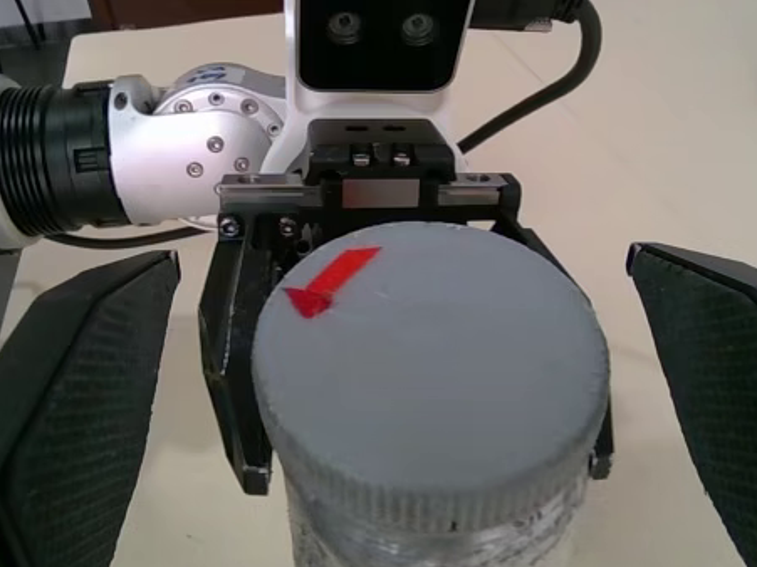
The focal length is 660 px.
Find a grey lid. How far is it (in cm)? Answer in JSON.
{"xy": [435, 405], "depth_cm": 7.7}
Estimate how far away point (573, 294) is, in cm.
9.5
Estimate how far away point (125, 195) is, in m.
0.252
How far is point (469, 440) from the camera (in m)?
0.075
